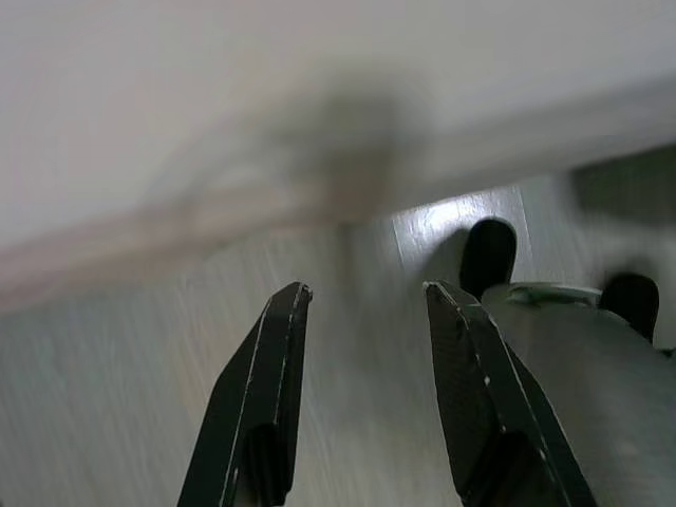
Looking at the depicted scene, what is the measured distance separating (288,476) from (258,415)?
1.9 centimetres

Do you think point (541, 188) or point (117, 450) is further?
point (117, 450)

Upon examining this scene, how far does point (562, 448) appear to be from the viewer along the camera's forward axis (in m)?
0.06

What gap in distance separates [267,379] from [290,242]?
59.6 centimetres

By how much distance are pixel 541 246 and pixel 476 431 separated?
584 millimetres

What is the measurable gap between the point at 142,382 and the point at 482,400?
77.1 centimetres

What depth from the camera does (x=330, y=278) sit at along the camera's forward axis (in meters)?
0.66

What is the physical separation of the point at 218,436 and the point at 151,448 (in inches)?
31.27

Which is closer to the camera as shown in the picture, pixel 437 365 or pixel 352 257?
pixel 437 365

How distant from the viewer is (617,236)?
57.5 centimetres

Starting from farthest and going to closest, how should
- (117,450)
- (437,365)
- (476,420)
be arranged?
(117,450) → (437,365) → (476,420)

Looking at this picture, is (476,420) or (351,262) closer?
(476,420)

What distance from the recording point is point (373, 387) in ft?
2.18

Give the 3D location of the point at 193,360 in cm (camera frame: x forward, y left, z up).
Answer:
(70.2, 24.3, -17.7)

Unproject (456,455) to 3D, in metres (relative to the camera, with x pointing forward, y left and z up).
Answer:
(0.083, -0.022, -0.039)

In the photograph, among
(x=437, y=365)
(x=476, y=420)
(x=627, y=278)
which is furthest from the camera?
(x=627, y=278)

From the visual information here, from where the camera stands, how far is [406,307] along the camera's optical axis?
0.64 meters

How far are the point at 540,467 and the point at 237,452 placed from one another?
0.147ft

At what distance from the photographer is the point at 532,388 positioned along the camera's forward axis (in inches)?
2.84

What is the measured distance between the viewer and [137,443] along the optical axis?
74.1cm

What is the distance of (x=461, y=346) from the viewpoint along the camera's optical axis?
85mm

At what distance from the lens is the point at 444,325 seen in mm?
97

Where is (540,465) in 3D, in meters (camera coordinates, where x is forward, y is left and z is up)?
(0.063, -0.029, -0.031)
